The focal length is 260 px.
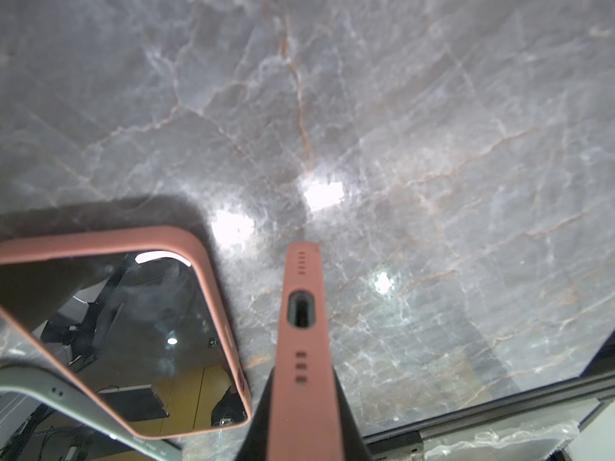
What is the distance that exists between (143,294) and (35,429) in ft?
0.425

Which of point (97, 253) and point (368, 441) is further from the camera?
point (368, 441)

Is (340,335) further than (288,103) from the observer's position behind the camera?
Yes

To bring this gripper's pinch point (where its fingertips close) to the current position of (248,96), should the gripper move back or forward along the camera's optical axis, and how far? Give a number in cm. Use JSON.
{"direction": "back", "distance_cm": 2.2}

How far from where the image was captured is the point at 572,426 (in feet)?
1.007

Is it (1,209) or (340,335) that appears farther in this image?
(340,335)

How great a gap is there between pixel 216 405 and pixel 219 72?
16.3 cm

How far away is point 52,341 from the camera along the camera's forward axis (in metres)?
0.104

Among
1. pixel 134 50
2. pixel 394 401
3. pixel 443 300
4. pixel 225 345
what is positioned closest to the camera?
pixel 134 50

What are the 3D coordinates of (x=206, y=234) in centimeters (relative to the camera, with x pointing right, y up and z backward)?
(-3.8, -0.1, -9.7)

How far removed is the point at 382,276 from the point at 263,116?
8.6 centimetres

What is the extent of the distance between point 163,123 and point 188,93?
11 mm

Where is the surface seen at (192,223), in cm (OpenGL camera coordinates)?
(-4.2, 0.3, -9.4)

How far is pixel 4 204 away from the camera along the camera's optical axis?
8.0 cm

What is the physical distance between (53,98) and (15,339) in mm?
114

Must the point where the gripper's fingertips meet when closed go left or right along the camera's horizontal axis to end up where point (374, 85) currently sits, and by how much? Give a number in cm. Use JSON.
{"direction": "right", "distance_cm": 2.1}

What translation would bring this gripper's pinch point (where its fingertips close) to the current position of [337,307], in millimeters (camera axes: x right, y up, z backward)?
(17, 13, -38)

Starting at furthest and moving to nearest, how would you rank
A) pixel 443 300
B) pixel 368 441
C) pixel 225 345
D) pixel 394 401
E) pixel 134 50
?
pixel 368 441
pixel 394 401
pixel 443 300
pixel 225 345
pixel 134 50

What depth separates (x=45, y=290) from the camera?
0.292ft

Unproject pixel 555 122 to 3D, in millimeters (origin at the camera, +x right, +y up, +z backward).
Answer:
(88, 36, -93)

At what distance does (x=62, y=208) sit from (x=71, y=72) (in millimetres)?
42

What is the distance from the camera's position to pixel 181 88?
0.229ft

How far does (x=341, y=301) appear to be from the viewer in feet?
0.428

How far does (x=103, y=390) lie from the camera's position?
0.128 m

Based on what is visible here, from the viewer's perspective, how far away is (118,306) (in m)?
0.099

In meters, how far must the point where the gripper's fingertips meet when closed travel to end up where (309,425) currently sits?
0.058

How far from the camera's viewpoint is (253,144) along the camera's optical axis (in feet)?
0.266
